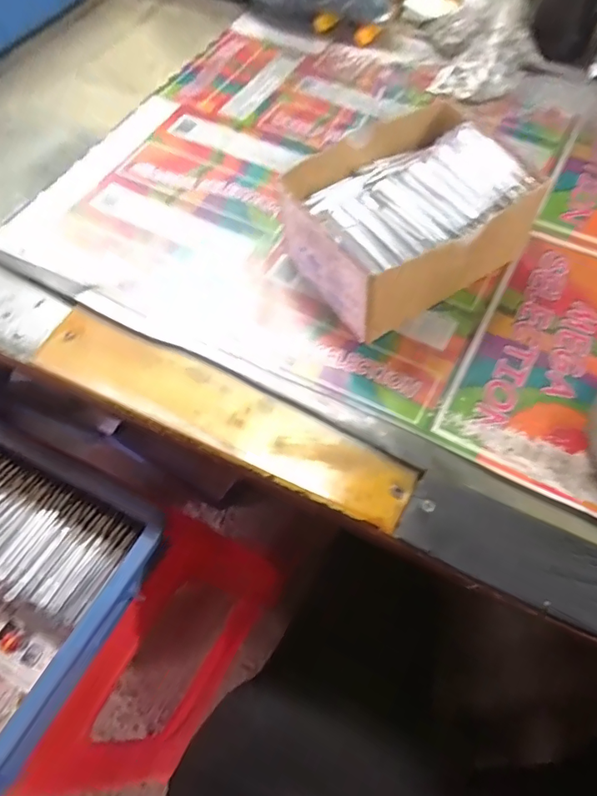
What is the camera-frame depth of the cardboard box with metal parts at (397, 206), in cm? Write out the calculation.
Edges: (299, 273), (508, 150)
Real span across the line of sight ≈ 18.6 cm
Span in pixels = √((508 - 299)² + (273 - 150)²) = 243 px
Focal length ≈ 480 px
Distance = focal length × real span / span in pixels = 480 × 18.6 / 243 = 36.7 cm
